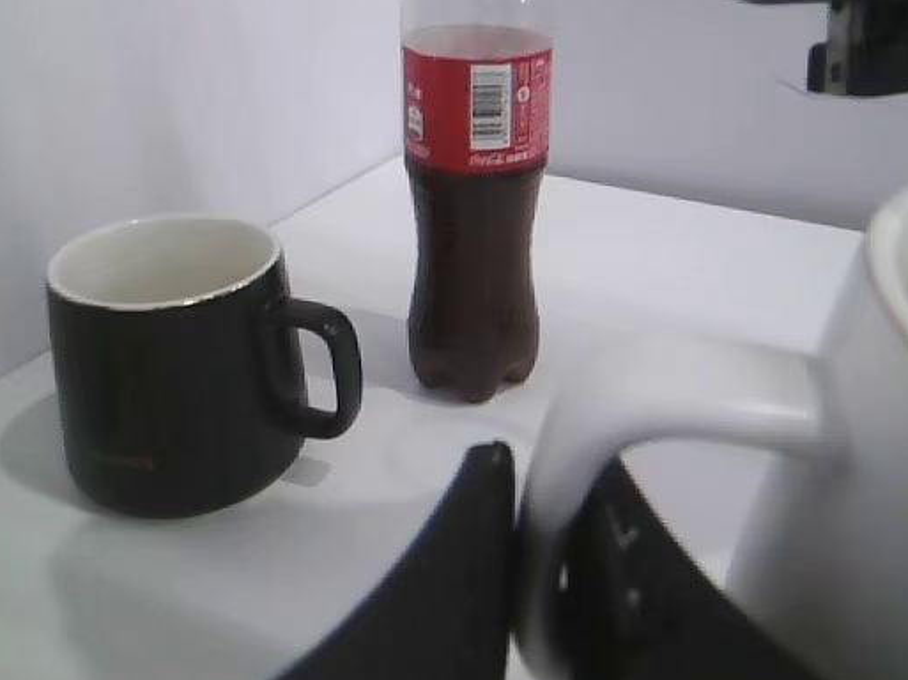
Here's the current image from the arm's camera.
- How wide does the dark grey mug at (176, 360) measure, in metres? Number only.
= 0.108
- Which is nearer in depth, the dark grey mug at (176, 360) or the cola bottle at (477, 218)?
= dark grey mug
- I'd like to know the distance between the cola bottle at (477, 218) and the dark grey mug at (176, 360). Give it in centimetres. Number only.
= 12.9
